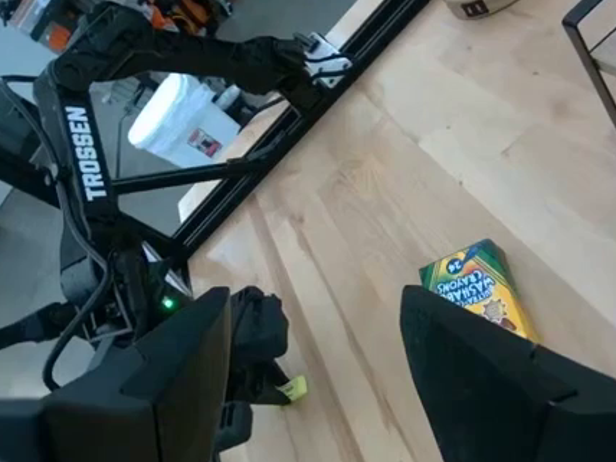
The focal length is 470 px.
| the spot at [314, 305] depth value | 56.6 cm |
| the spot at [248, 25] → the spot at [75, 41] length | 347.9 cm |
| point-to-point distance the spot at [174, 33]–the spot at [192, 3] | 383.0 cm |
